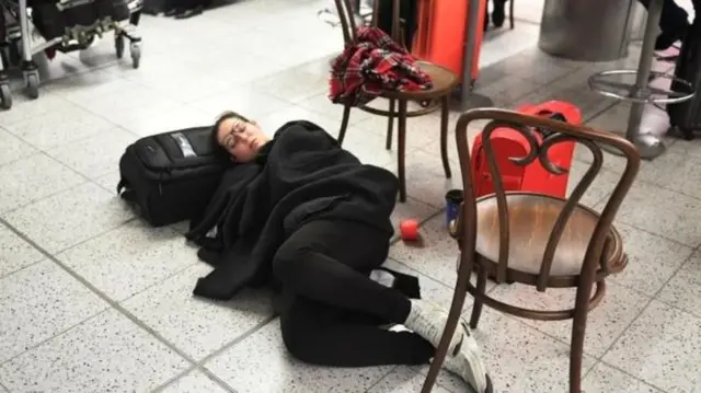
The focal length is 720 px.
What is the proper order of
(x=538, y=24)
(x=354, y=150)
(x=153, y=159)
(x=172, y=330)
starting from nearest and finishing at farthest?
1. (x=172, y=330)
2. (x=153, y=159)
3. (x=354, y=150)
4. (x=538, y=24)

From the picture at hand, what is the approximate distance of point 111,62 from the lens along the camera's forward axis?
4.18m

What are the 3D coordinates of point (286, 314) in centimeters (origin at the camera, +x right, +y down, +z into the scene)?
(-17, 32, 195)

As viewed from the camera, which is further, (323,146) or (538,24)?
(538,24)

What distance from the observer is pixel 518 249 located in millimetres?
1640

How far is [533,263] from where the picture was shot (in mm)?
1597

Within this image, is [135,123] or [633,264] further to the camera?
[135,123]

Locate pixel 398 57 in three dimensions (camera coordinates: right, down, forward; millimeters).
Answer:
(171, -500, 2588)

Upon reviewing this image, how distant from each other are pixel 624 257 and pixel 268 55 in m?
3.06

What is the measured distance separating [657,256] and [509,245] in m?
1.06

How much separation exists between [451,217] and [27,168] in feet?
5.80

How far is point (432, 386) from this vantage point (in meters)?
1.79

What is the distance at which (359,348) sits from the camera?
1.91 meters

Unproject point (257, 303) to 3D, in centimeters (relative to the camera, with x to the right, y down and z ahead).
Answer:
(-28, 33, 219)

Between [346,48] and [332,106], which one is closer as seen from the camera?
[346,48]

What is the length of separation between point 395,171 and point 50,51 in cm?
219

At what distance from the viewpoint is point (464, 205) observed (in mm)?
1546

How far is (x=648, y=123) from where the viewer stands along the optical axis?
3451 millimetres

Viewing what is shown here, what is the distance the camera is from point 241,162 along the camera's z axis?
2531 mm

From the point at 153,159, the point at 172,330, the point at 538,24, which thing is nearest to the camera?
the point at 172,330

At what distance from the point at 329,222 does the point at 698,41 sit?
199cm

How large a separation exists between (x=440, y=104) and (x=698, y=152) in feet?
4.07

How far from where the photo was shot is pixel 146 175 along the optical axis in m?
2.47
